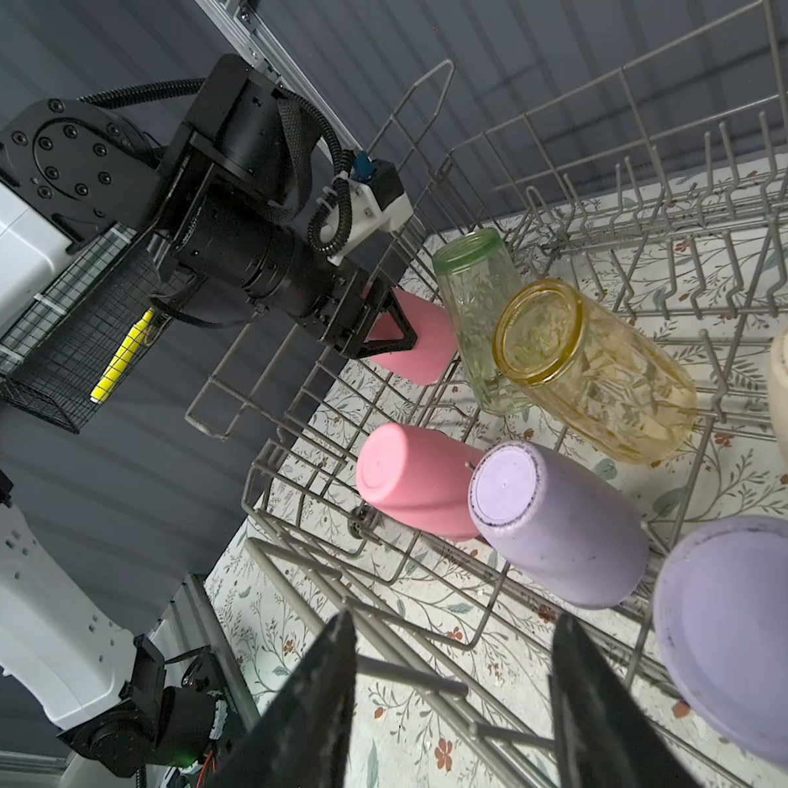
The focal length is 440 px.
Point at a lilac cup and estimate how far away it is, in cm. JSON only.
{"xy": [551, 515], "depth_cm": 22.5}
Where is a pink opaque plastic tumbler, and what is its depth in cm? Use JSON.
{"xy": [416, 466], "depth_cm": 32.4}
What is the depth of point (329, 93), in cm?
76.6
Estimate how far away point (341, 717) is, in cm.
7.2
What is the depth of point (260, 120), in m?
0.275
